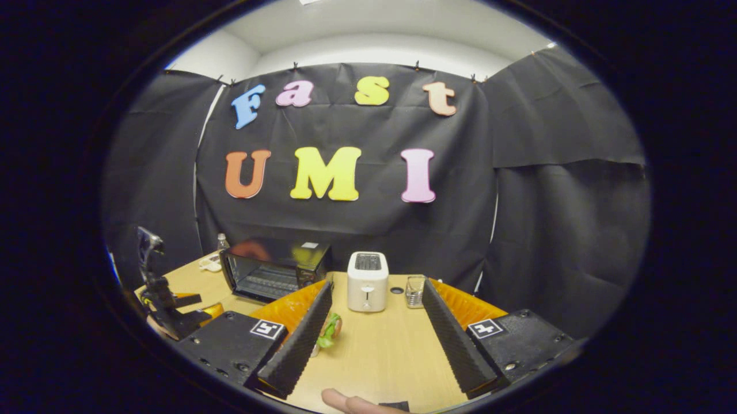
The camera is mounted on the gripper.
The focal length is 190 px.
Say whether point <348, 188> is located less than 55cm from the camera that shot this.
no

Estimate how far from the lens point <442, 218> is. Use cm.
88.2cm

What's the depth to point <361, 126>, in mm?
876mm

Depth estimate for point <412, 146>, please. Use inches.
34.4in

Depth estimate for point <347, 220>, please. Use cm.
91.0cm

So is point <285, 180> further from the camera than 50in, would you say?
no

